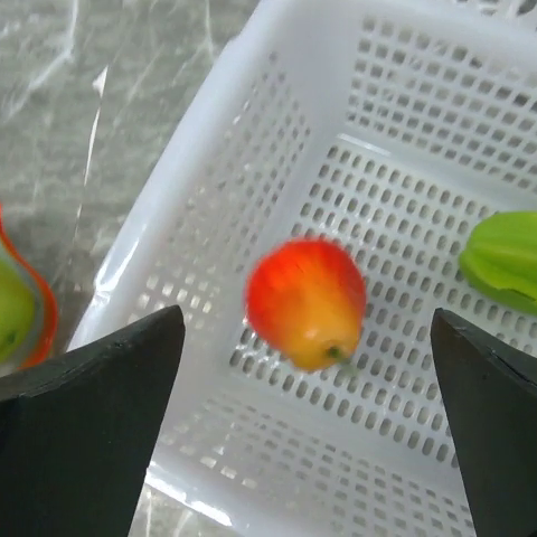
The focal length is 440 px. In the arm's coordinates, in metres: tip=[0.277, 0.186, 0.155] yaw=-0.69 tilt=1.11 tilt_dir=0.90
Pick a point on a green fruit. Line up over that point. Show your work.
Green fruit: pixel (534, 262)
Going straight down, the gripper lands at: (318, 336)
Error right in the picture ≈ 0.118 m
Error up in the picture ≈ 0.042 m
Picture right, in the arm's axes = (cos(yaw), sin(yaw)) = (cos(-0.69), sin(-0.69)) = (0.771, -0.637)
Picture up, in the arm's axes = (-sin(yaw), cos(yaw)) = (0.637, 0.771)
Move = error right × picture right + error up × picture up = 0.118 × (0.771, -0.637) + 0.042 × (0.637, 0.771) = (0.118, -0.043) m
Goal = tip + move = (0.277, 0.186) + (0.118, -0.043) = (0.395, 0.143) m
Distance to move = √(0.118² + (-0.043)²) = 0.126 m
Lined up to begin with (within 0.02 m)? 0.126 ≥ 0.02, so no
